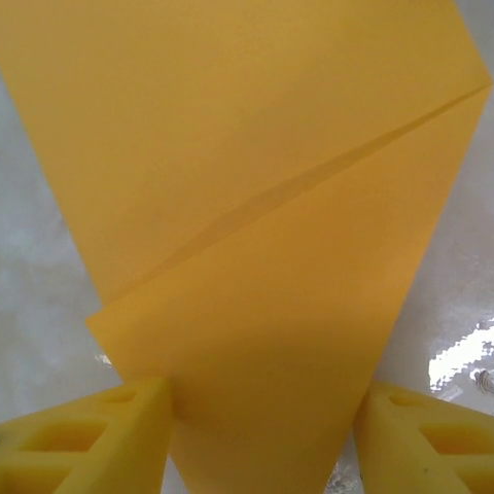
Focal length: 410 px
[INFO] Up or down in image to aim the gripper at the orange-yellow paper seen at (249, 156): Up
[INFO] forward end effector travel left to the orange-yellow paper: 0.8 inches
